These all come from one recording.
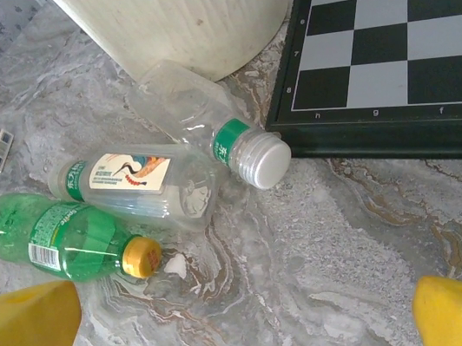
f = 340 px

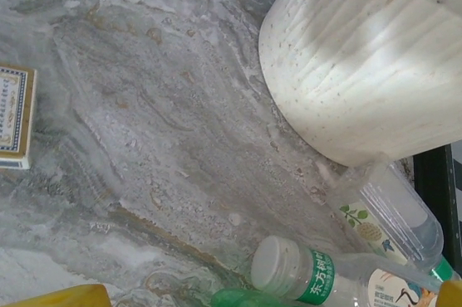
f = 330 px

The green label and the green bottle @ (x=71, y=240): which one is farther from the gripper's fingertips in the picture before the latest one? the green bottle
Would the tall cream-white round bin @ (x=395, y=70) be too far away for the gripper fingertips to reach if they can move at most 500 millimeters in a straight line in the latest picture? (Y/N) N
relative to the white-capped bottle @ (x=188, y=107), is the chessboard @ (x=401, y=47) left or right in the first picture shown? right
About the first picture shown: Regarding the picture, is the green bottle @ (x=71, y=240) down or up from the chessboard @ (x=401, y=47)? down
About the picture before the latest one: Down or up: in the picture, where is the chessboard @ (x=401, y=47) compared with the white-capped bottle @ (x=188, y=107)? up
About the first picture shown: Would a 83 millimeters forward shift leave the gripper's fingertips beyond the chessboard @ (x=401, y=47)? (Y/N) N
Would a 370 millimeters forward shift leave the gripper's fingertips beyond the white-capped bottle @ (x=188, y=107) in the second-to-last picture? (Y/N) Y
